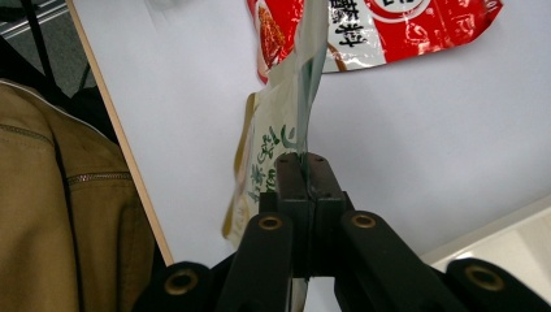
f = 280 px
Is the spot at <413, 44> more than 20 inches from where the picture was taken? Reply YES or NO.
NO.
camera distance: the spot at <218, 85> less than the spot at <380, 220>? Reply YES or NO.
NO.
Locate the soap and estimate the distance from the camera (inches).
No soap in this image.
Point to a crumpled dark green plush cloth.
Not in view.
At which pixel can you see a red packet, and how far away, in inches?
<390, 30>, 10.2 inches
